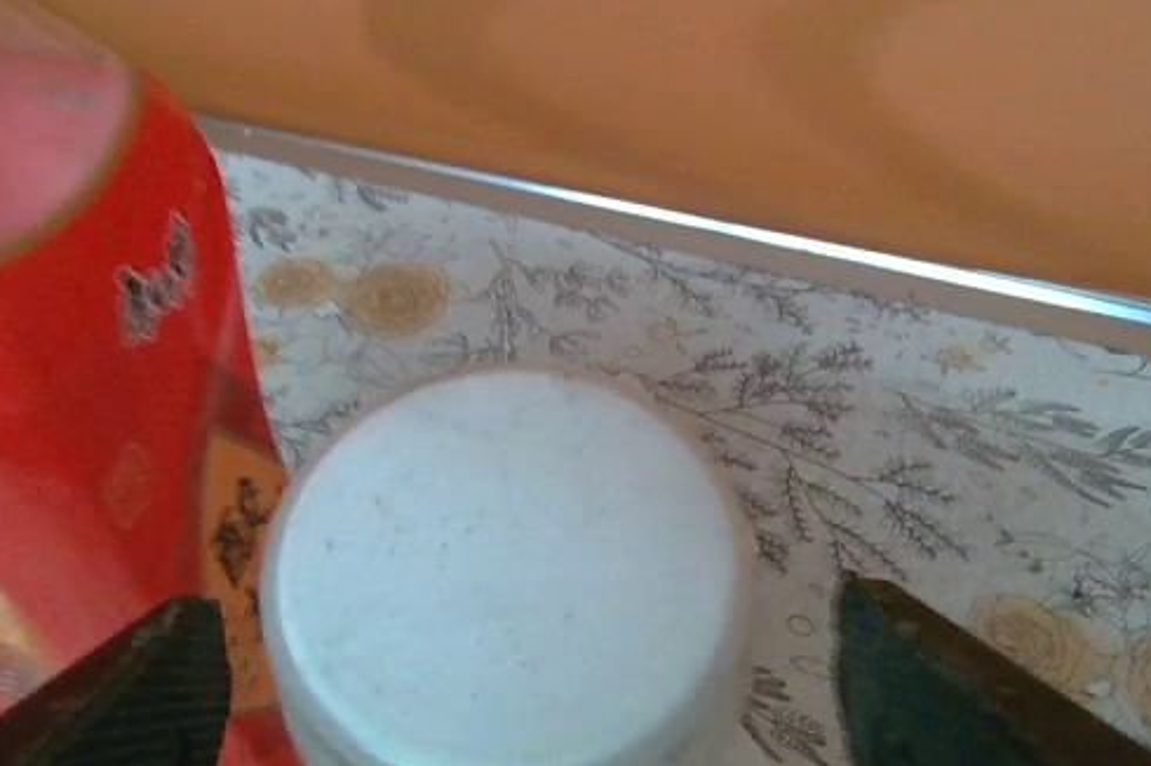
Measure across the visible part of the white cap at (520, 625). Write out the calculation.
Physical size ≈ 3.6 cm
Edges: (264, 625), (748, 625)
Size in the image = 748 − 264 = 484 px
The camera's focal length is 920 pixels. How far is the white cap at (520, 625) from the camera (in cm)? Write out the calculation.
Depth = focal length × physical size / size in the image = 920 × 3.6 / 484 = 6.8 cm
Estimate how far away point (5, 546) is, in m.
0.101
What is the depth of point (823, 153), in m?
0.350
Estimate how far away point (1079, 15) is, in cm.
28.5
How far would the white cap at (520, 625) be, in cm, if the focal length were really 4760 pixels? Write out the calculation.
Depth = focal length × physical size / size in the image = 4760 × 3.6 / 484 = 35.4 cm
